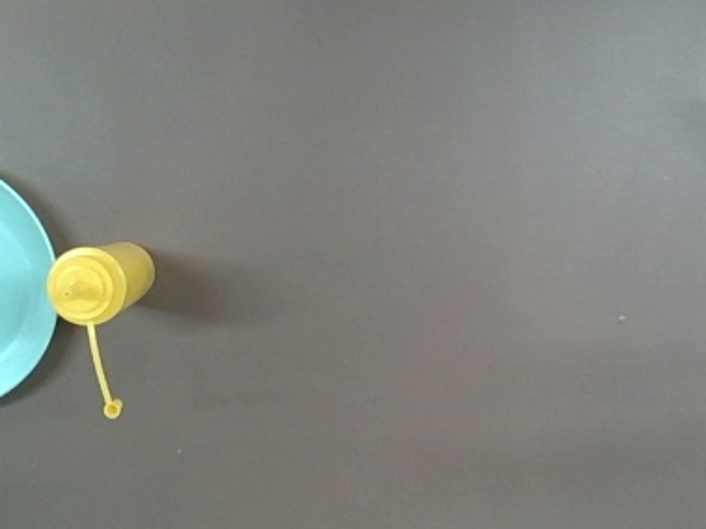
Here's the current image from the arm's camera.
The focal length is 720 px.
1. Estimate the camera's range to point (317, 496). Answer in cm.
59.3 cm
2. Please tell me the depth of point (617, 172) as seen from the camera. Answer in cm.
59.4 cm
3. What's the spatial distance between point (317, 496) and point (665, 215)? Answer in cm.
36.7 cm
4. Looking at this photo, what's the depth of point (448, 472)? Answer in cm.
60.1 cm
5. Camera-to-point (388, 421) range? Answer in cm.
59.3 cm
